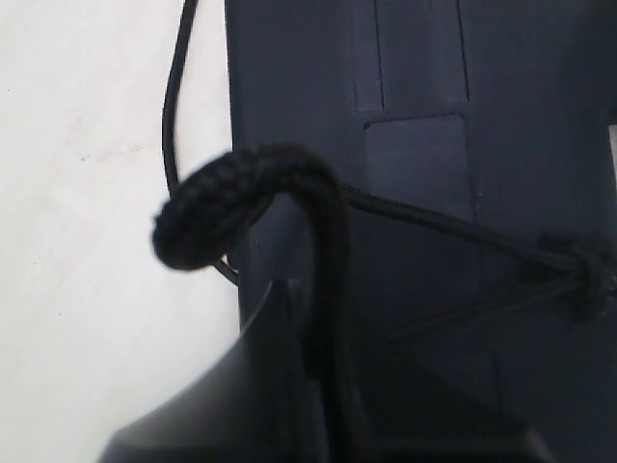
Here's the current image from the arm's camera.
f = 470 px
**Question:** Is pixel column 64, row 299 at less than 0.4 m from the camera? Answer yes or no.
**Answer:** Yes.

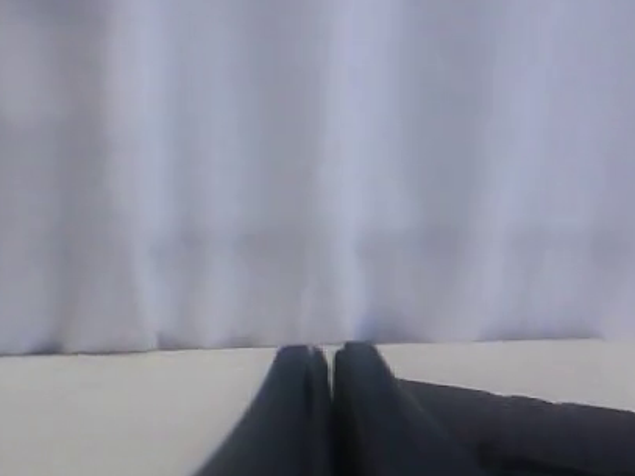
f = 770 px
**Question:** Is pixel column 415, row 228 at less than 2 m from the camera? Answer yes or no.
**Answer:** Yes.

